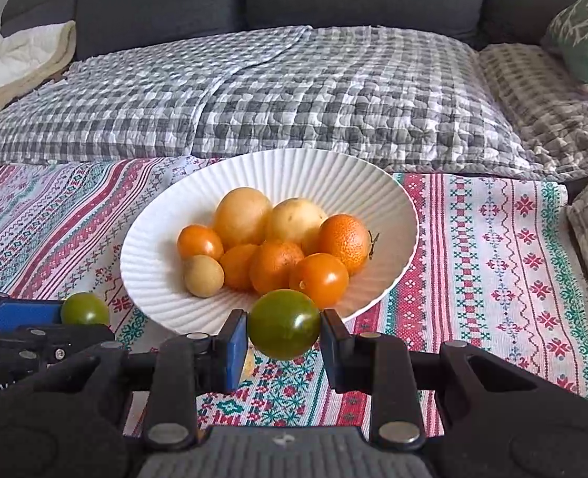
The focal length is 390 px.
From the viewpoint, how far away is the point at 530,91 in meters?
0.43

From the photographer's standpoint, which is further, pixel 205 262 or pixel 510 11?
pixel 510 11

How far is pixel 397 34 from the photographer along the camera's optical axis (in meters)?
0.66

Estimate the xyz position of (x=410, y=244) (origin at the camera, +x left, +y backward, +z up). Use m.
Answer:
(-0.073, -0.238, -0.003)

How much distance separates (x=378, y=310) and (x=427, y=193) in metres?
0.12

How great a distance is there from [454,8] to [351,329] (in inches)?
28.91

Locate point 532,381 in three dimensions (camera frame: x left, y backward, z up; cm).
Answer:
(-5.0, -6.7, -3.0)

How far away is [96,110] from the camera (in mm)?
493

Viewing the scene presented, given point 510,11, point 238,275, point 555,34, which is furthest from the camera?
point 510,11

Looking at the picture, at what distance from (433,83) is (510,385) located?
1.416 ft

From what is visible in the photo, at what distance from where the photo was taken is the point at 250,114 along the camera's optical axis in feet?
1.38

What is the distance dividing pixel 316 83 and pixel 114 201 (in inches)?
10.56

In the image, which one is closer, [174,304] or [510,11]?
[174,304]

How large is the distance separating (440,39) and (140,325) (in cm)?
70.1

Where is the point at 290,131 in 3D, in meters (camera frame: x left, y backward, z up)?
(0.003, -0.400, 0.112)

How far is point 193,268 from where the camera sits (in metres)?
0.24

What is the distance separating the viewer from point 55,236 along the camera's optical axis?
0.35 m

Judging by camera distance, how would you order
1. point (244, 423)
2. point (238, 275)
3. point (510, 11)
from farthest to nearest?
1. point (510, 11)
2. point (238, 275)
3. point (244, 423)

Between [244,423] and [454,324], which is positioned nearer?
[244,423]

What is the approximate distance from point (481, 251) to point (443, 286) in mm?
47

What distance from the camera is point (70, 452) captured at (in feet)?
0.15

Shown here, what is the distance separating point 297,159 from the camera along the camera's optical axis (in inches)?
13.58

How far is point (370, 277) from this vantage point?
0.763 ft
